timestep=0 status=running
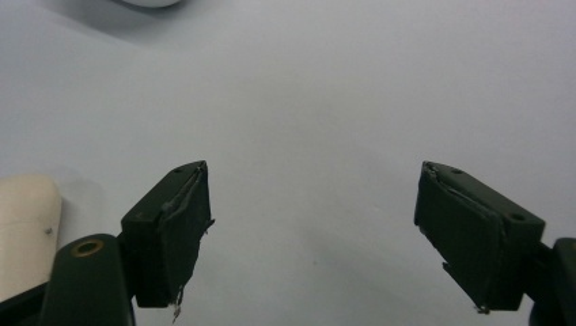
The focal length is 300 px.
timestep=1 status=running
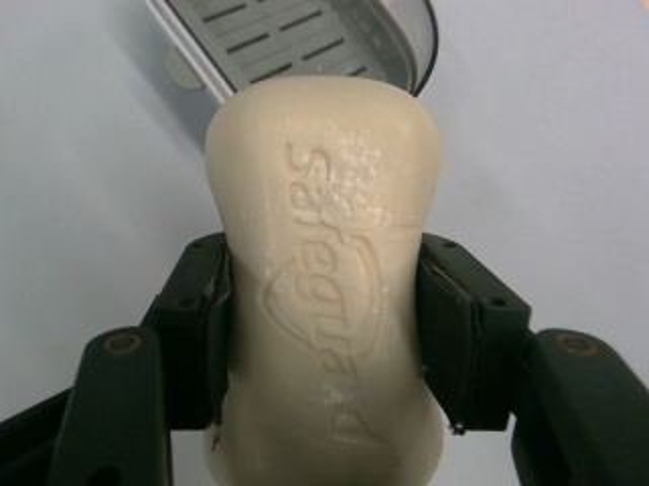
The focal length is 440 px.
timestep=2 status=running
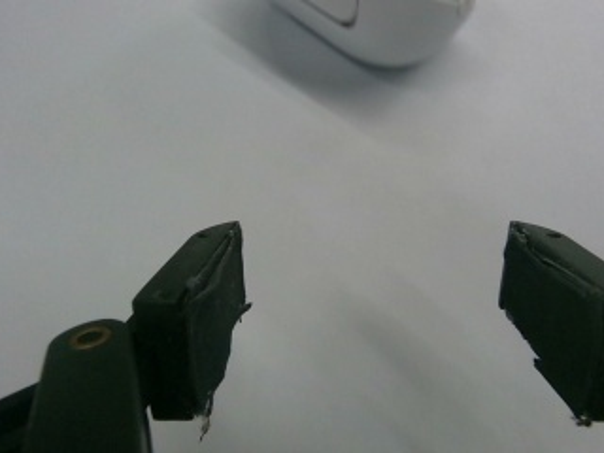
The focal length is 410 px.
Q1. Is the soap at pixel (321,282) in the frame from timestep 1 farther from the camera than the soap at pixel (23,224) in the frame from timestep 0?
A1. no

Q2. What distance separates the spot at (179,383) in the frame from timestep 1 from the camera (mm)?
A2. 71

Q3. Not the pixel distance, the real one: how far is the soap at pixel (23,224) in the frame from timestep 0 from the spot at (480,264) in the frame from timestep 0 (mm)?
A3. 168

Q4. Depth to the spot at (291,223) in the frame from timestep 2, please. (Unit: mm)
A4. 179

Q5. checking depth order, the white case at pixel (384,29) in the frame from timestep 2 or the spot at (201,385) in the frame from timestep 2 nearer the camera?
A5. spot at (201,385) in the frame from timestep 2

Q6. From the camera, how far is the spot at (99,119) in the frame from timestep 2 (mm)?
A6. 211

